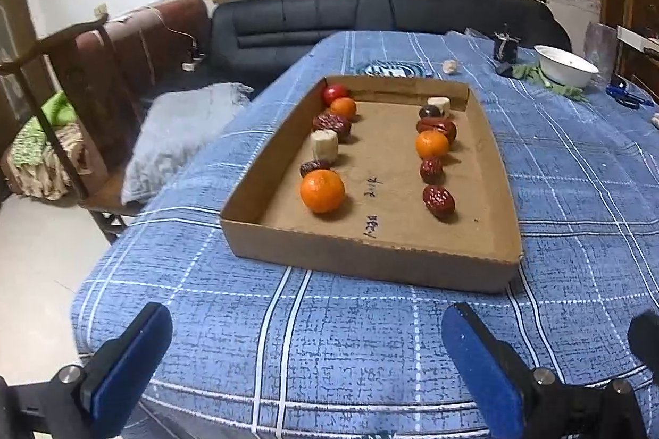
I'm curious how wide the orange near (324, 192) is. Report lengths in cm. -> 3.5 centimeters
Tell me the distance from the viewpoint to the cardboard tray. Report lengths in cm. -> 24.4 centimeters
How far from the camera would you say the red tomato is in cm? -> 40.2 centimeters
